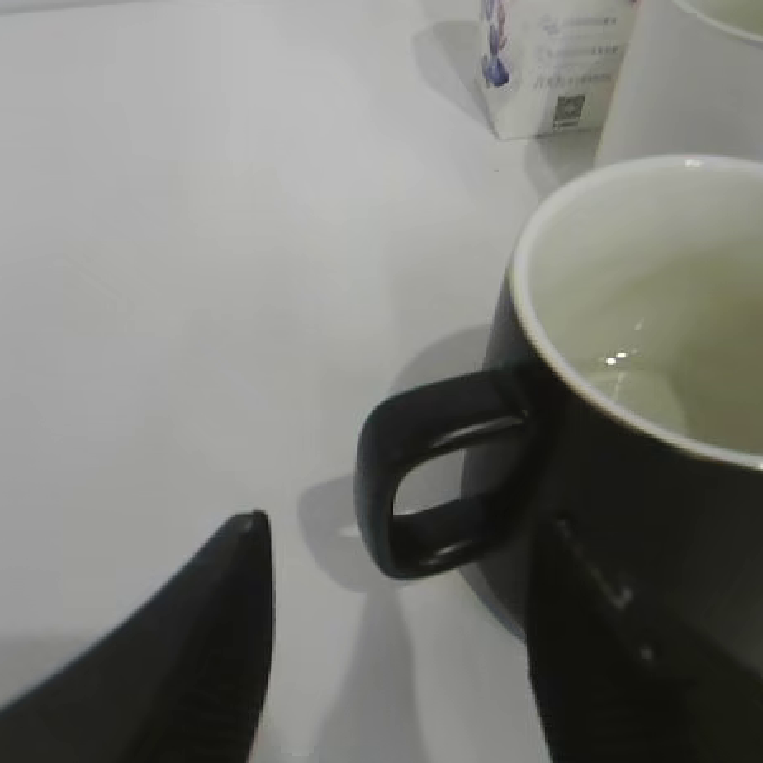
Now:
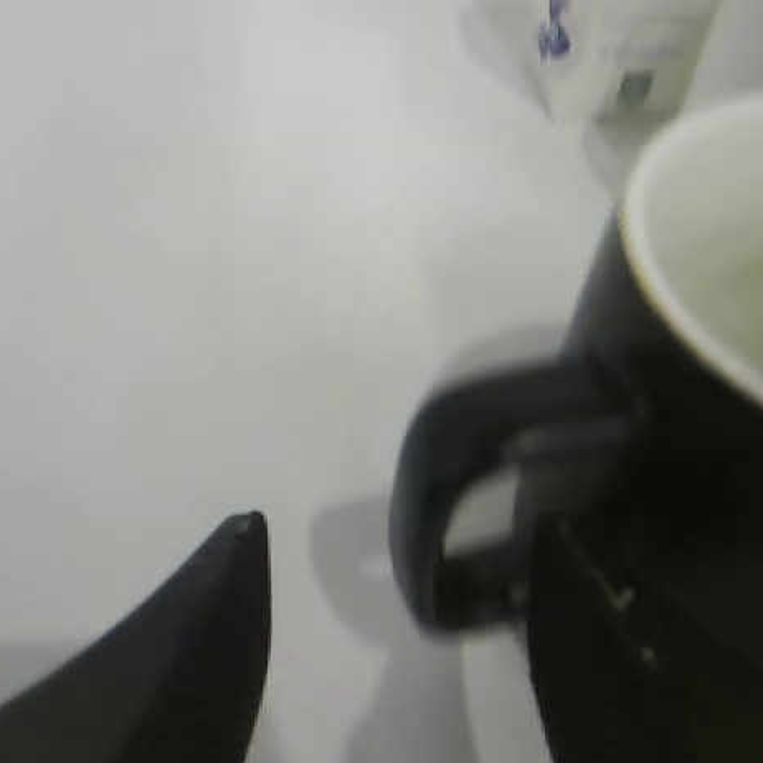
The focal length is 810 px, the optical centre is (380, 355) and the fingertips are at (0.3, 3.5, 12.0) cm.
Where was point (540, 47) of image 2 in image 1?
[485, 76]
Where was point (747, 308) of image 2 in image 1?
[637, 316]
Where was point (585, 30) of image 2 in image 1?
[520, 65]
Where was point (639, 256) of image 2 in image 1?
[521, 303]
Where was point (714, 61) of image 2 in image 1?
[622, 97]
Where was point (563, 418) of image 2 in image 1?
[474, 417]
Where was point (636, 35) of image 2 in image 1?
[565, 67]
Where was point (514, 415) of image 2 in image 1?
[438, 415]
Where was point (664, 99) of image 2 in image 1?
[594, 118]
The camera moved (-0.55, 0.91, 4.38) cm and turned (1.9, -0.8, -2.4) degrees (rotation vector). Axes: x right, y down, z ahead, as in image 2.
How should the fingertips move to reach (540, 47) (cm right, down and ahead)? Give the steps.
In image 1: (485, 76)
Lens distortion: small
With the camera's turn undone = (485, 76) rotated by (-1.9, 0.8, 2.4) degrees = (506, 110)
Parallax in y = 110 - 47 = 63 px
Pixels from centre = 110 - 355 = -245 px
Depth = (focal length × move down - pixels from centre × move ahead) / parallax = (810 × 0.91 - (-245) × 4.38) / 63 = (737.1 - (-1073.1)) / 63 = 1810.2 / 63 = 28.7 cm
Right of the camera = (x - centre x) × depth / focal length = (540 - 380) × 28.7 / 810 = 5.7 cm
Down from the camera = (y - centre y) × depth / focal length = (47 - 355) × 28.7 / 810 = -10.9 cm
From the fingertips = (right, down, depth) - fingertips = (5.7, -10.9, 28.7) - (0.3, 3.5, 12.0) = (5.4, -14.4, 16.7) cm
Would the fingertips close on that exact spot? no
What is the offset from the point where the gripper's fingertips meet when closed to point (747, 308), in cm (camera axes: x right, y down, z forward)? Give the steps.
In image 1: (637, 316)
Lens distortion: small
With the camera's turn undone = (637, 316) rotated by (-1.9, 0.8, 2.4) degrees = (650, 354)
Parallax in x = 650 - 747 = -97 px
Pixels from centre = 650 - 380 = 270 px
Depth = (focal length × move right - pixels from centre × move ahead) / parallax = (810 × (-0.55) - 270 × 4.38) / (-97) = (-445.5 - 1182.6) / (-97) = -1628.1 / (-97) = 16.8 cm
Right of the camera = (x - centre x) × depth / focal length = (747 - 380) × 16.8 / 810 = 7.6 cm
Down from the camera = (y - centre y) × depth / focal length = (308 - 355) × 16.8 / 810 = -1.0 cm
From the fingertips = (right, down, depth) - fingertips = (7.6, -1.0, 16.8) - (0.3, 3.5, 12.0) = (7.3, -4.5, 4.8) cm
Would the fingertips close on that exact spot? no
